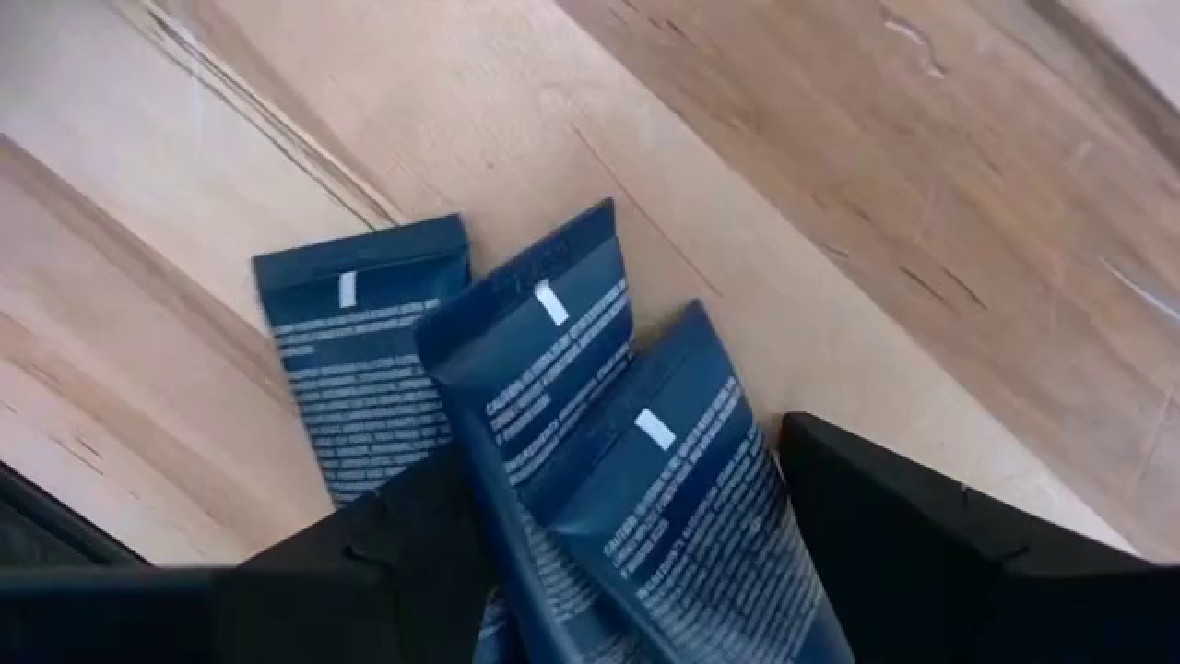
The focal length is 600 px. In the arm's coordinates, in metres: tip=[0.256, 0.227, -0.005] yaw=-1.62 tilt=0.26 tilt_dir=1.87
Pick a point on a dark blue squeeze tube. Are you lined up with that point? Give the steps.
Dark blue squeeze tube: pixel (657, 498)
Spot straight below the gripper: (659, 435)
Gap right in the picture: about 0.003 m
Gap up in the picture: about 0.004 m
Picture right, in the arm's axes = (cos(yaw), sin(yaw)) = (cos(-1.62), sin(-1.62)) = (-0.049, -0.999)
Picture up, in the arm's axes = (-sin(yaw), cos(yaw)) = (0.999, -0.049)
Move = gap right * picture right + gap up * picture up = 0.003 * (-0.049, -0.999) + 0.004 * (0.999, -0.049) = (0.004, -0.003) m
Target = tip + move = (0.256, 0.227) + (0.004, -0.003) = (0.260, 0.224) m
Distance to move = sqrt(0.004^2 + (-0.003)^2) = 0.005 m
Lined up (within 0.02 m)? 0.005 < 0.02, so yes
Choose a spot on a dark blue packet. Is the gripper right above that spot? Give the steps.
Dark blue packet: pixel (351, 288)
Spot straight below the gripper: (659, 435)
Gap right in the picture: about -0.057 m
Gap up in the picture: about 0.024 m
Picture right, in the arm's axes = (cos(yaw), sin(yaw)) = (cos(-1.62), sin(-1.62)) = (-0.049, -0.999)
Picture up, in the arm's axes = (-sin(yaw), cos(yaw)) = (0.999, -0.049)
Move = gap right * picture right + gap up * picture up = -0.057 * (-0.049, -0.999) + 0.024 * (0.999, -0.049) = (0.027, 0.056) m
Target = tip + move = (0.256, 0.227) + (0.027, 0.056) = (0.283, 0.283) m
Distance to move = sqrt(0.027^2 + 0.056^2) = 0.062 m
Lined up (within 0.02 m)? 0.062 >= 0.02, so no
